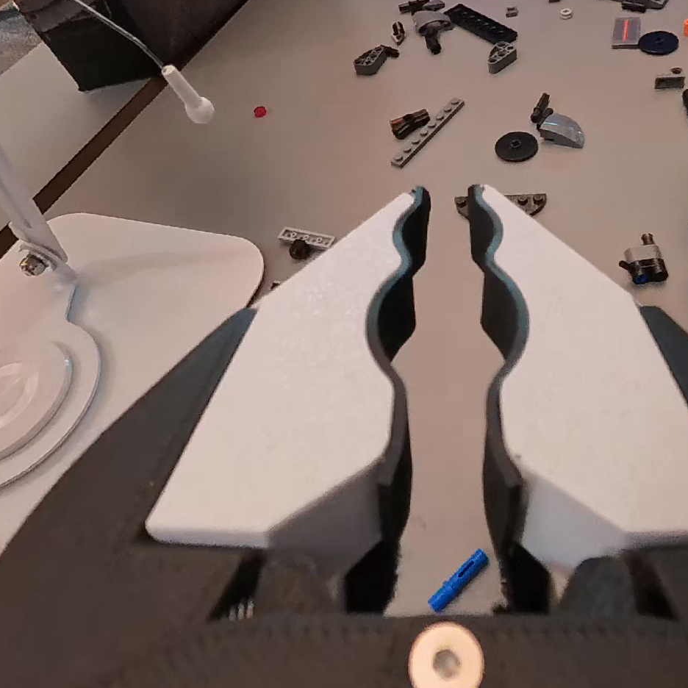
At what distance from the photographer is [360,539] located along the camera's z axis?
0.252 feet

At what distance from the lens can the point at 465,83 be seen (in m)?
0.352

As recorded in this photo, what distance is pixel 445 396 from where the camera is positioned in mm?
247

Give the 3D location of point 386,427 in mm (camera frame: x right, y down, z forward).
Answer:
(6, 10, 77)

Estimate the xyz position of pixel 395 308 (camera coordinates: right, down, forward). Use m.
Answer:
(0.010, -0.007, 0.102)

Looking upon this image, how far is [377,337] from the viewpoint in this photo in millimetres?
91

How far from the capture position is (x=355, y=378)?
0.277ft

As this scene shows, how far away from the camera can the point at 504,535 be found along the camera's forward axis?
0.257 feet

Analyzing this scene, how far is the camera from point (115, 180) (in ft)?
1.314

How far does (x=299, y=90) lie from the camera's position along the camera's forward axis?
0.399 m

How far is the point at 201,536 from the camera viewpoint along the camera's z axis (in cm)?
7.1

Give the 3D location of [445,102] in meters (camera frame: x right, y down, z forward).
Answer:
(0.066, -0.153, 0.348)
